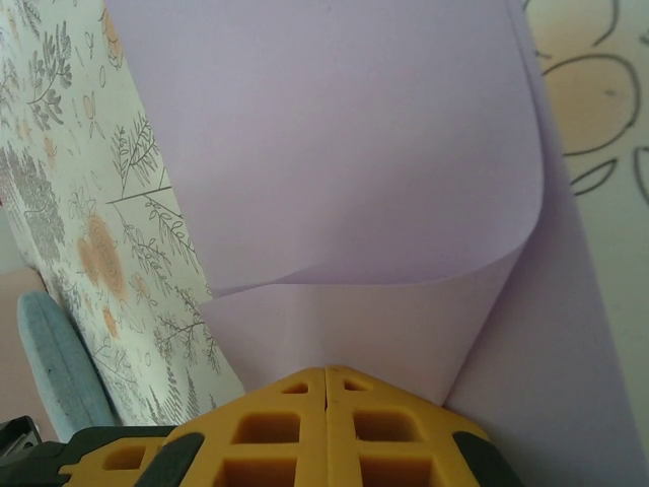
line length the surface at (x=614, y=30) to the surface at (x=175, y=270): 13.5 cm.
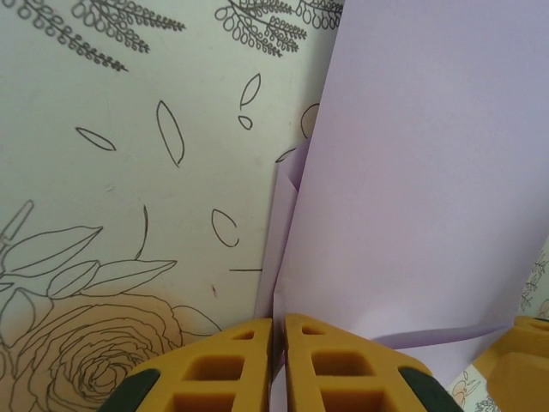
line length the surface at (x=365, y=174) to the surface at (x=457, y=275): 6.7 cm.
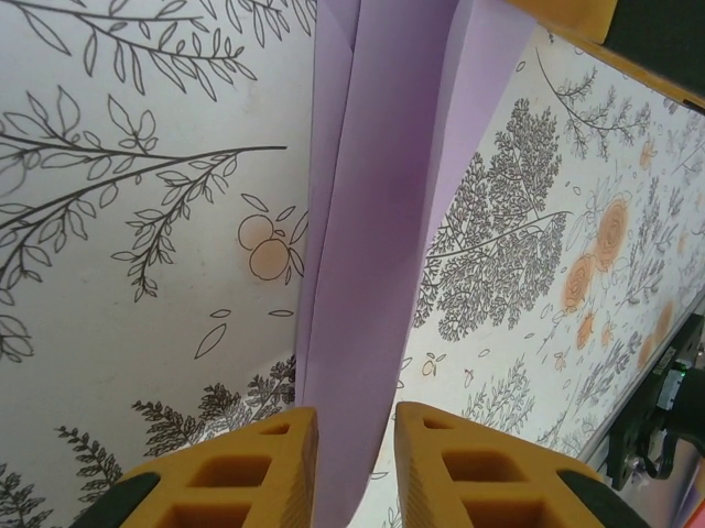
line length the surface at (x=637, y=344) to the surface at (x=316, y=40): 33.1 cm.
